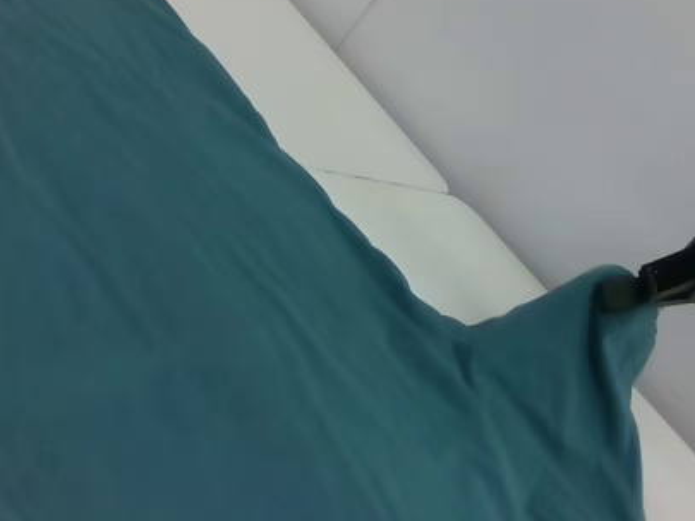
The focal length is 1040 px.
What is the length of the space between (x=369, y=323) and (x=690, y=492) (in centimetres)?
31.6

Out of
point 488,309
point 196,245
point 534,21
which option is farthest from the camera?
point 534,21

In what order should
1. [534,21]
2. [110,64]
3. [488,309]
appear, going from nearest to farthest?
[110,64] < [488,309] < [534,21]

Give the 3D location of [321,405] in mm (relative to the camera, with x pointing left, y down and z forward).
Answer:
(12, 65, 468)

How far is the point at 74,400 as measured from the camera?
14.06 inches

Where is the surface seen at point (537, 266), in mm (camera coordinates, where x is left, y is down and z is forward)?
(-159, 5, 873)

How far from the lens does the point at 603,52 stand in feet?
2.77

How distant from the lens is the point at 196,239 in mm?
504

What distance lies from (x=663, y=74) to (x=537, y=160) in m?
0.12

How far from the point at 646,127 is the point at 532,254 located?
0.450 ft

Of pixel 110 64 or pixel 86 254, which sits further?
pixel 110 64

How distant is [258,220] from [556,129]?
1.251 ft

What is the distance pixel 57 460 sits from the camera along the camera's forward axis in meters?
0.33

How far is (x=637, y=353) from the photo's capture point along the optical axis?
61.3 cm

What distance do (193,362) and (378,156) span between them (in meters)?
0.43

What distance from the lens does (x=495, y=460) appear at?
530 mm

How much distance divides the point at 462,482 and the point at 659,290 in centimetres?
16.5

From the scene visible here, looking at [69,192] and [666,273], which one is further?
[666,273]

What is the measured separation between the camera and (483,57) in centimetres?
89.6

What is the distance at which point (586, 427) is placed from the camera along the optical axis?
0.59 metres

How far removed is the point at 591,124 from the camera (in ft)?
2.79

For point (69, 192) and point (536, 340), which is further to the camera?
point (536, 340)

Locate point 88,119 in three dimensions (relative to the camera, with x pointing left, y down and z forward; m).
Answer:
(0.128, -0.070, 0.521)
